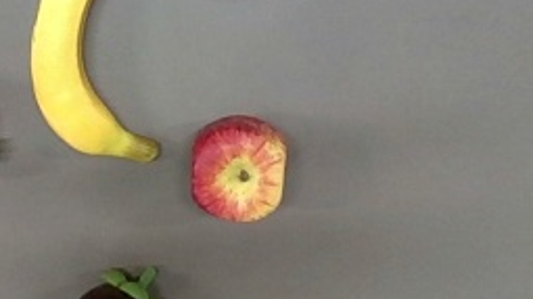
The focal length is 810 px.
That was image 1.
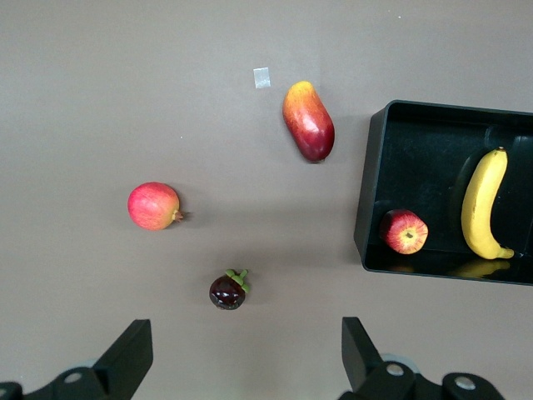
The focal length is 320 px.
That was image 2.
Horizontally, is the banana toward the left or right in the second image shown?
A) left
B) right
B) right
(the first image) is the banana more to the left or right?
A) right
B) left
B) left
